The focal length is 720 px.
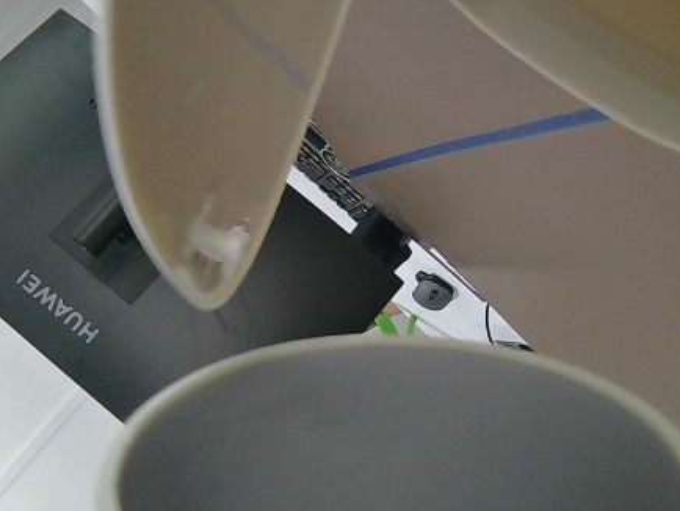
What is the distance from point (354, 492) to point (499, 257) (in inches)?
21.68

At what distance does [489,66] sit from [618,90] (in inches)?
11.23

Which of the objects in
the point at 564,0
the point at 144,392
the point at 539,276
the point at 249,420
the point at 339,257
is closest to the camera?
the point at 249,420

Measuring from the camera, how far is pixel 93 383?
749 mm

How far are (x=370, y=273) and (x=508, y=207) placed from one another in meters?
0.27

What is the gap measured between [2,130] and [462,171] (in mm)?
547

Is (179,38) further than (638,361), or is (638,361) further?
(638,361)

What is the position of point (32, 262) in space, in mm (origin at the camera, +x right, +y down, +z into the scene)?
(-333, 8, 778)

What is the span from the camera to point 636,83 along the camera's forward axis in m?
0.17

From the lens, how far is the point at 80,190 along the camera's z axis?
2.646ft

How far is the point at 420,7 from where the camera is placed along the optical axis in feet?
1.47

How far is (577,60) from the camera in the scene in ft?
0.59

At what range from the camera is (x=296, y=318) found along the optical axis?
789 mm

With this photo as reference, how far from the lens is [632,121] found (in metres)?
0.17

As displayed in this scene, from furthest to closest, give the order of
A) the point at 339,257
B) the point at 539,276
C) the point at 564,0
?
the point at 339,257
the point at 539,276
the point at 564,0

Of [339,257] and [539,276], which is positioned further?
[339,257]

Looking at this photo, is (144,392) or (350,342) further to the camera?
(144,392)

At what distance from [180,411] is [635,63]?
0.13m

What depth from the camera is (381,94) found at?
0.57 metres

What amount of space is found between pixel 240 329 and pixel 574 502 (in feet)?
2.17

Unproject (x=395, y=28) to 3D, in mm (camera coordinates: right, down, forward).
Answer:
(36, -148, 485)

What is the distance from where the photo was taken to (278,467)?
141 millimetres

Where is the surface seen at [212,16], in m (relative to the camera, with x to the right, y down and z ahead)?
(-0.026, -0.048, 0.149)
